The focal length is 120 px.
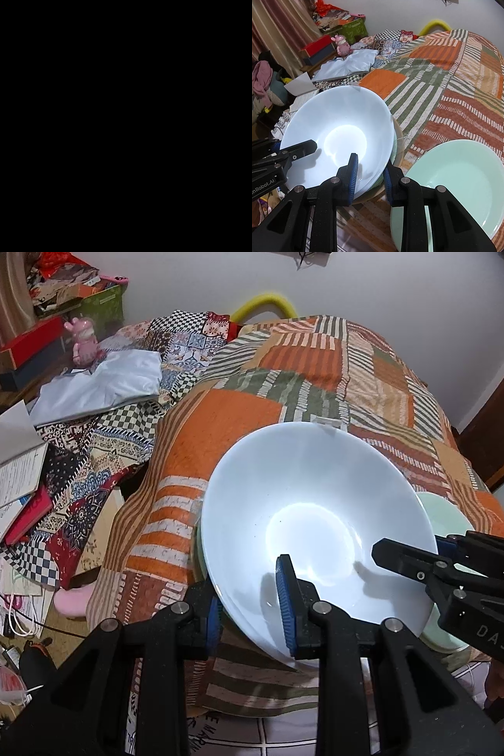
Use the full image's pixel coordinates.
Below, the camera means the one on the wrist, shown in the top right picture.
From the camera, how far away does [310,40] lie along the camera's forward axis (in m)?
1.072

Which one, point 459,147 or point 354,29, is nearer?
point 459,147

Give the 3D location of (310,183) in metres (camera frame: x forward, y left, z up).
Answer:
(0.118, 0.083, -0.072)

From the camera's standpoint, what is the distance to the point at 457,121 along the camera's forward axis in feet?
0.606

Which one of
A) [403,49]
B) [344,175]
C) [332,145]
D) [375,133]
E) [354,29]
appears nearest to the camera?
[344,175]

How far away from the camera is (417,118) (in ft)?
0.694

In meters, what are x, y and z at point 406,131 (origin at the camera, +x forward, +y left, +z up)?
(0.201, -0.048, -0.010)

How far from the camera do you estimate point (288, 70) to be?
102.9 centimetres

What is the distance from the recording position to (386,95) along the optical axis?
0.264 m

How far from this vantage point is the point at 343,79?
1.975 feet

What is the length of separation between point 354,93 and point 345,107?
0.079 feet

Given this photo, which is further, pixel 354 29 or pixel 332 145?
pixel 354 29

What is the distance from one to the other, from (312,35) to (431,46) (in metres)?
1.516

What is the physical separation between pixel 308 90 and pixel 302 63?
3.197ft

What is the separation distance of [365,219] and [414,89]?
268mm

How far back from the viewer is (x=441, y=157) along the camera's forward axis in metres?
0.143

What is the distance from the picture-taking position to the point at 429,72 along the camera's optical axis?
290 mm
